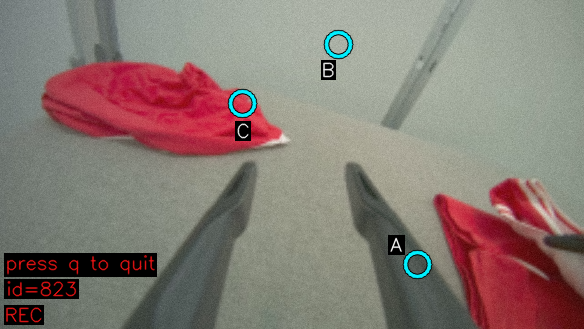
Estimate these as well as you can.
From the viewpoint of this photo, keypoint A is 0.06m away.
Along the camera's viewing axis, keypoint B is 0.68m out.
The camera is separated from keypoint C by 0.33m.
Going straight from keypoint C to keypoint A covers 0.31m.
